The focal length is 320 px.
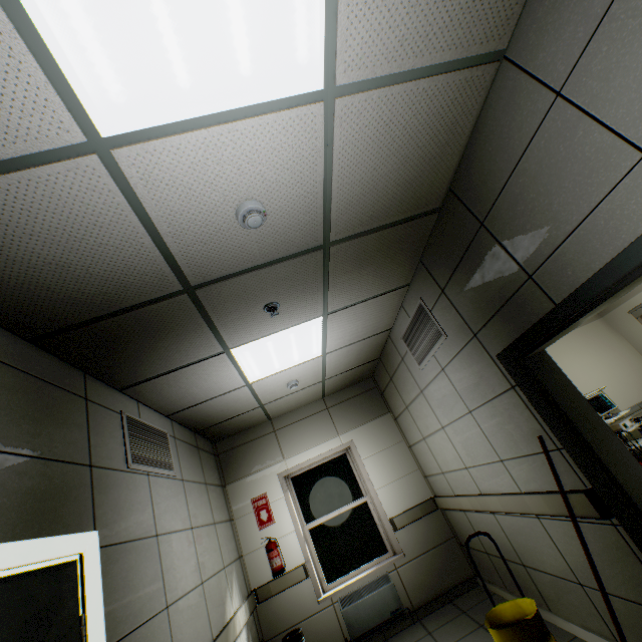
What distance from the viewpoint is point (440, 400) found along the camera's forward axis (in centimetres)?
371

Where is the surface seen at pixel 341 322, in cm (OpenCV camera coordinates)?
(22, 2, 351)

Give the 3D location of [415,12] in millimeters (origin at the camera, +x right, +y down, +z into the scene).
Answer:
(395, -1285, 1337)

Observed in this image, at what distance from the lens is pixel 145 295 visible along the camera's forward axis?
2.04m

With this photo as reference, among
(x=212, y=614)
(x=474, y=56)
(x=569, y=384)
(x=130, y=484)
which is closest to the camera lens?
(x=474, y=56)

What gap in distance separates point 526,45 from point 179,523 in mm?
4328

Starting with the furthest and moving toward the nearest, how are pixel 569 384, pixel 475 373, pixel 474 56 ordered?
pixel 475 373 > pixel 569 384 > pixel 474 56

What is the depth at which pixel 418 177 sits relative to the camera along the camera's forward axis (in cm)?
214

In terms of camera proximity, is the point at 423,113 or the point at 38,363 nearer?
the point at 423,113

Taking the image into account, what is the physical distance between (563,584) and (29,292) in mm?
4474

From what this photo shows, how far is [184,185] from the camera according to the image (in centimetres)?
155

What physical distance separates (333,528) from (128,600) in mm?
3576

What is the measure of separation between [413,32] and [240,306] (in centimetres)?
192

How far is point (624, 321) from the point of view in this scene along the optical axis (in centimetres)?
630

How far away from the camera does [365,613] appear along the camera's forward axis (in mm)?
4285

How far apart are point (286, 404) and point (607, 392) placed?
585cm

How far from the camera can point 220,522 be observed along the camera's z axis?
4.27 m

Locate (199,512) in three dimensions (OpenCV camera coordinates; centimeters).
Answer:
(-140, 219, 368)

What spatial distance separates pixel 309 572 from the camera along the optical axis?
4.59 metres

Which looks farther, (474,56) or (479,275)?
(479,275)

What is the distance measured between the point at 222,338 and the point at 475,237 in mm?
2192

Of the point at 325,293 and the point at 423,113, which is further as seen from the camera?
the point at 325,293

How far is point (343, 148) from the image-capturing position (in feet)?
5.69
